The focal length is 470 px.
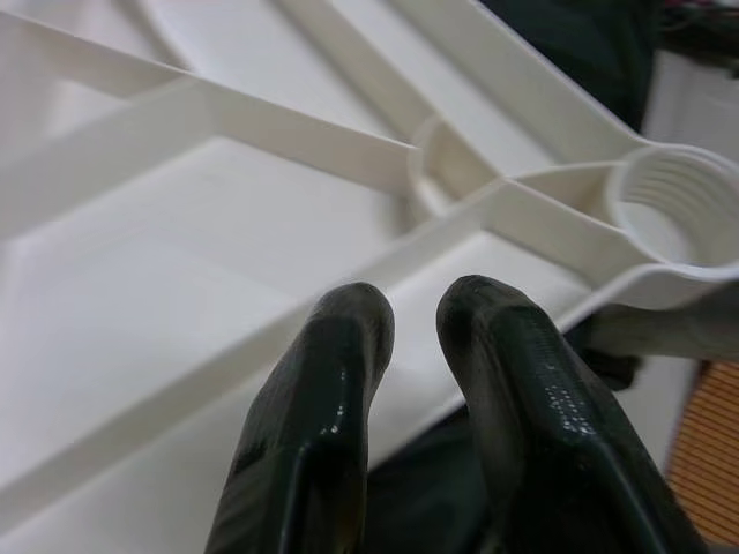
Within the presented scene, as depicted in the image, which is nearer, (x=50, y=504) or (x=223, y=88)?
(x=50, y=504)

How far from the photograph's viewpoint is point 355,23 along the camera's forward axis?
0.663 ft

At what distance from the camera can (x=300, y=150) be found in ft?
0.574

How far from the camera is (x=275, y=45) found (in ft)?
0.658

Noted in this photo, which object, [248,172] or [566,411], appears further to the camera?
[248,172]

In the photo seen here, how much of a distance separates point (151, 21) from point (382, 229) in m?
0.138

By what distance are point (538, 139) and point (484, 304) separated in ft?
0.440

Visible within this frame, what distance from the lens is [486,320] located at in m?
0.075

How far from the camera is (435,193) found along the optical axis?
165mm

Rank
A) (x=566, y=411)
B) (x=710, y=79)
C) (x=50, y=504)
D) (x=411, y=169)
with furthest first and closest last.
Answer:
(x=710, y=79)
(x=411, y=169)
(x=50, y=504)
(x=566, y=411)

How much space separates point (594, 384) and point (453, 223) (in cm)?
9.0

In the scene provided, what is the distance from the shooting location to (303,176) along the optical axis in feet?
0.572

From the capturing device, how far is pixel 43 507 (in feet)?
0.376

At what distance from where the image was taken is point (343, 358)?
0.066m

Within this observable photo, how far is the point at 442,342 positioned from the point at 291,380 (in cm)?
4.3

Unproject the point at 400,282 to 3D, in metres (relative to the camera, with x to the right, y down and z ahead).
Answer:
(0.008, 0.002, 0.145)

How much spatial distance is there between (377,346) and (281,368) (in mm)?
17

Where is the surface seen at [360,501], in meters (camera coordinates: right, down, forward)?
(-0.002, 0.031, 0.065)

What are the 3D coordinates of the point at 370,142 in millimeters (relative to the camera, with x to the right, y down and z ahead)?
(-1, -46, 162)

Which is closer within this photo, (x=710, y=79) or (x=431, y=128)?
(x=431, y=128)

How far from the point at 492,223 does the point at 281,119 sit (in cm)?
8.5

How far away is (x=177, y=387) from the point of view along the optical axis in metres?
0.117

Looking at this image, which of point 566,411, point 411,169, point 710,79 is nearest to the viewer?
point 566,411
